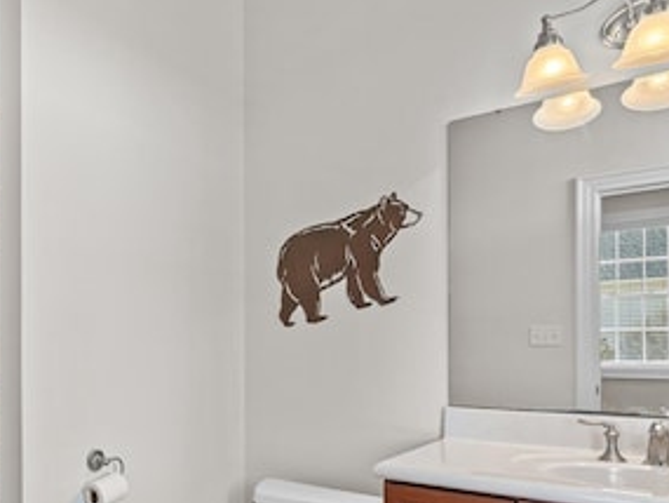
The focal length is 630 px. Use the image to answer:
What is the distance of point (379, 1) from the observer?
248cm

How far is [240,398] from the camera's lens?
2503 mm

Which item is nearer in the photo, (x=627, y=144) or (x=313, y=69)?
(x=627, y=144)

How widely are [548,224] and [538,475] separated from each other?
816 millimetres

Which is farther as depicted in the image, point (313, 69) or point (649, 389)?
point (313, 69)

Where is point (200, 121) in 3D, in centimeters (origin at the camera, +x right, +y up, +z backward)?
(-53, 49, -244)

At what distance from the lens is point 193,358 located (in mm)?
2267

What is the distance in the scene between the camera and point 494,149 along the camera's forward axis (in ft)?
7.31

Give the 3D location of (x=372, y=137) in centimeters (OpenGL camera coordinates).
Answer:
(10, 39, -241)

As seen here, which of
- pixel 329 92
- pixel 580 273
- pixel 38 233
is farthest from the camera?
pixel 329 92

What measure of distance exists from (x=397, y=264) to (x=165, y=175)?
88 centimetres

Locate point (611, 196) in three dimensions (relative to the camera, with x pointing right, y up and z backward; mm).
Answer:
(760, 135, -2086)

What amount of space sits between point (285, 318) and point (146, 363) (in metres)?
0.62

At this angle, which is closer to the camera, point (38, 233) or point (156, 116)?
point (38, 233)

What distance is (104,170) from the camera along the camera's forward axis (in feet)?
6.42

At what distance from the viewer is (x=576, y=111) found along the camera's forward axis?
7.02 feet

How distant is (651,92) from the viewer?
6.77ft

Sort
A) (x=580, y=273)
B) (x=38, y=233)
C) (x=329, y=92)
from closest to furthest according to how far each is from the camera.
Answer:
(x=38, y=233), (x=580, y=273), (x=329, y=92)

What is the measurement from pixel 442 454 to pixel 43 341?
47.2 inches

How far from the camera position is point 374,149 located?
2405mm

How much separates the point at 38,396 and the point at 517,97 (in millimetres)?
1722

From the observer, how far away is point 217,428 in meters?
2.36

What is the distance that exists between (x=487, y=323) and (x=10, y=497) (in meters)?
1.57
